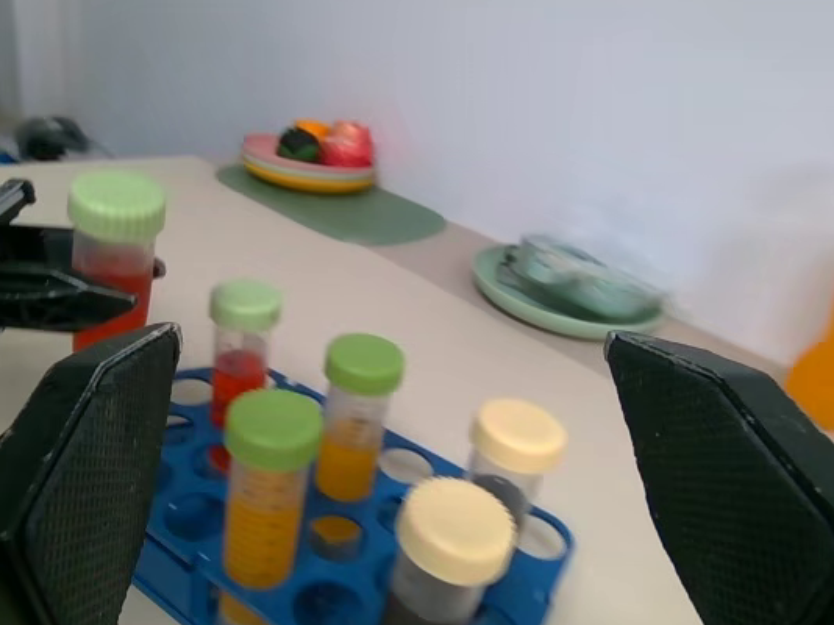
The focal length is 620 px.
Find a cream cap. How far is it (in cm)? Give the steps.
Pixel: (456, 532)
Opposite edges: (403, 505), (510, 558)
Size in pixels = sqrt((510 - 403)^2 + (558 - 505)^2) = 119 px
Actual size: about 3.5 cm
Depth = focal length * actual size / size in pixels = 620 * 3.5 / 119 = 18.2 cm
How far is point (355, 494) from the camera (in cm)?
28.9
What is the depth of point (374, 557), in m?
0.26
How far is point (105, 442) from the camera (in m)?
0.07
